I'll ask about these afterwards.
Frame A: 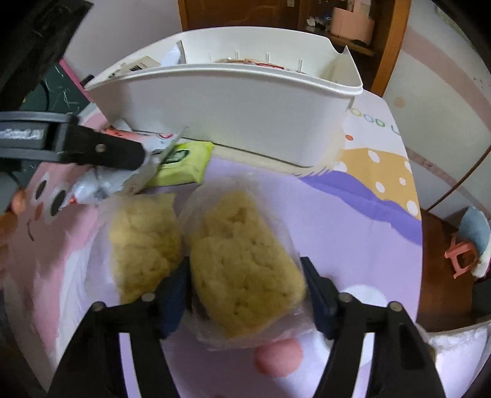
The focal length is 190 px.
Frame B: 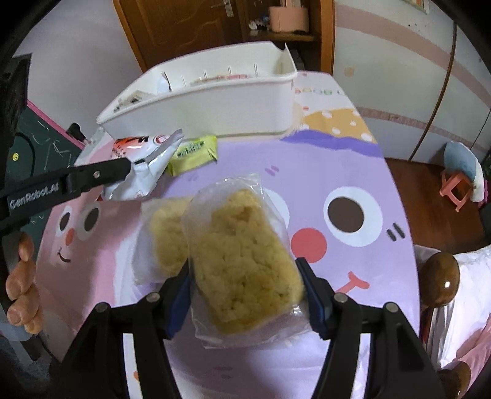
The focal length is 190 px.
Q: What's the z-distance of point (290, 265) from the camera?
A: 9.4 cm
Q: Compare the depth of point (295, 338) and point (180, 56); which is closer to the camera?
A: point (295, 338)
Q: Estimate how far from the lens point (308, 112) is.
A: 25.5 cm
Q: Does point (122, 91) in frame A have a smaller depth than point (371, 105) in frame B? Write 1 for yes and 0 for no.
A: 1
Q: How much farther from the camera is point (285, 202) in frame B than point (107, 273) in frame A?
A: 6.4 cm
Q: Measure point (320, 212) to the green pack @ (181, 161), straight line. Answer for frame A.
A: 12.1 cm
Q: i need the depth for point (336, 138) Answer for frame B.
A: 22.0 cm
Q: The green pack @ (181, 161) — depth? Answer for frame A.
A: 14.6 cm
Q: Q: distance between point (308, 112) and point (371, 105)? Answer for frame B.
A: 80.6 cm
